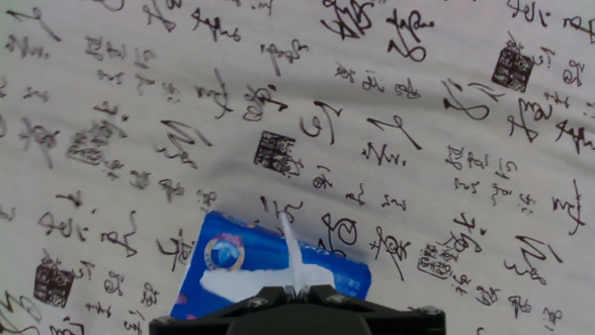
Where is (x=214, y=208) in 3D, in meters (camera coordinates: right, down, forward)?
(-0.071, 0.035, 0.389)

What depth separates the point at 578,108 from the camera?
378 mm

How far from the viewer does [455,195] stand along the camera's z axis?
385 millimetres

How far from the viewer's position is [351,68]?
0.38m

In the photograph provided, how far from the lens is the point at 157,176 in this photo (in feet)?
1.27

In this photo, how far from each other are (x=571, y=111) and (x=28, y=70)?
451mm

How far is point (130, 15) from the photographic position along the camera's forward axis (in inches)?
15.06

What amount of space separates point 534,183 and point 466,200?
5.8 centimetres

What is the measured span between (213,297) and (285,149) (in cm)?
13.2

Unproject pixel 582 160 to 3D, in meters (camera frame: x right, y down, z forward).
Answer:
(0.237, -0.006, 0.380)

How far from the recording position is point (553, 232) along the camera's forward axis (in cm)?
38.5

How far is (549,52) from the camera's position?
379 mm

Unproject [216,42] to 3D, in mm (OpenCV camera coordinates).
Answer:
(-67, -104, 382)

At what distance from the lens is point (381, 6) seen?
0.38m

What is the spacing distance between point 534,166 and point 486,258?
0.286 ft

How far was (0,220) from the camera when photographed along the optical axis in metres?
0.39

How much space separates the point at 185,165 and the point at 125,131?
0.06 meters

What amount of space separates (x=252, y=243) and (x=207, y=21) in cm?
18.6
